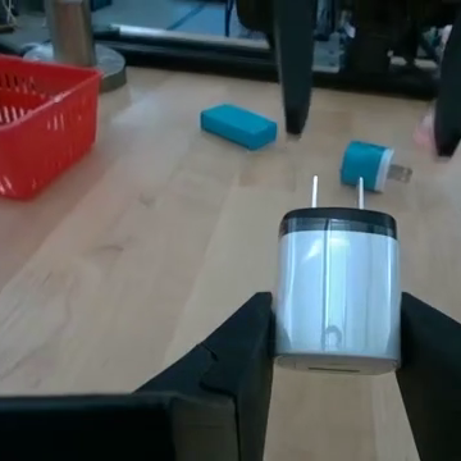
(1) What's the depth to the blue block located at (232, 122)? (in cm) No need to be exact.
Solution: 35 cm
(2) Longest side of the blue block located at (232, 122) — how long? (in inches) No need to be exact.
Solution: 3 in
